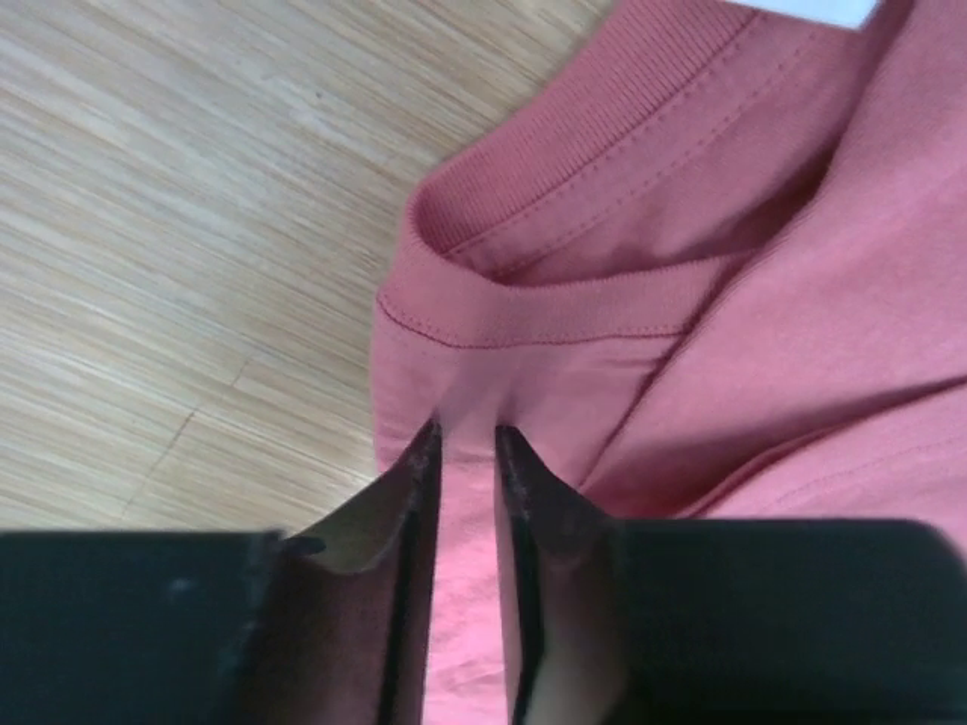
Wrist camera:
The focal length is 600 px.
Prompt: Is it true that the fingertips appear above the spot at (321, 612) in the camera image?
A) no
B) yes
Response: B) yes

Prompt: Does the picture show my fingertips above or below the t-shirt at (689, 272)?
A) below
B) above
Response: A) below

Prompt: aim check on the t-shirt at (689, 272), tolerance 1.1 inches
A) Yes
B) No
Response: B) No

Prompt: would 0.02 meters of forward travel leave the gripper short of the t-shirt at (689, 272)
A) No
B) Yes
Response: A) No

